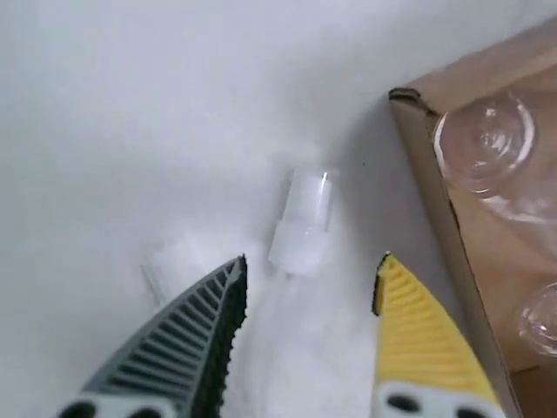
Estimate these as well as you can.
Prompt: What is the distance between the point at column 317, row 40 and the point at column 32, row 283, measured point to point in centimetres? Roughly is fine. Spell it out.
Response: Seventeen centimetres.

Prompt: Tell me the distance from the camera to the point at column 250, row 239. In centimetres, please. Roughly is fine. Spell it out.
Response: Eighteen centimetres.

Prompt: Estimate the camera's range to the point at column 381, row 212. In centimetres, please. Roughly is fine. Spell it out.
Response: Seventeen centimetres.

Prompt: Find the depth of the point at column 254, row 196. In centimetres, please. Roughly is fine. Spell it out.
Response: Seventeen centimetres.

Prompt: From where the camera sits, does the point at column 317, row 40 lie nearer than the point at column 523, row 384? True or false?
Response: True.

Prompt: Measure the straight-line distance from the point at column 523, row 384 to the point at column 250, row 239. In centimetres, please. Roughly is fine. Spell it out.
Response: Fourteen centimetres.

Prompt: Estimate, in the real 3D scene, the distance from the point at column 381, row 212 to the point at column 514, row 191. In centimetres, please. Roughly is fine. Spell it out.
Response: Five centimetres.

